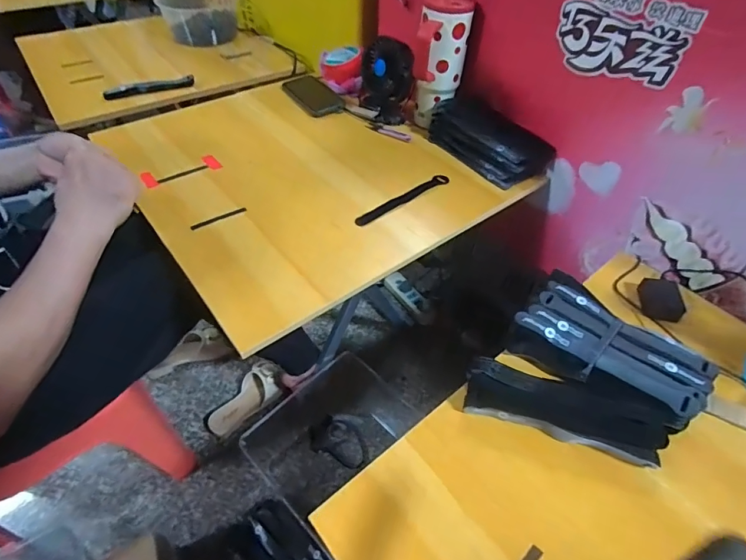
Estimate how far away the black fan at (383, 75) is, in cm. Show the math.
Edge pixels: (388, 36), (384, 124)
Real size: about 17.6 cm
Size in the image = sqrt((388 - 384)^2 + (124 - 36)^2) = 88 px
Focal length: about 420 px
Depth = focal length * real size / size in the image = 420 * 17.6 / 88 = 84.0 cm
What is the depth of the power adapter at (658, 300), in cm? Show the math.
Edge pixels: (638, 300), (683, 300)
Real size: about 6.1 cm
Size in the image = 683 - 638 = 45 px
Depth = focal length * real size / size in the image = 420 * 6.1 / 45 = 56.9 cm
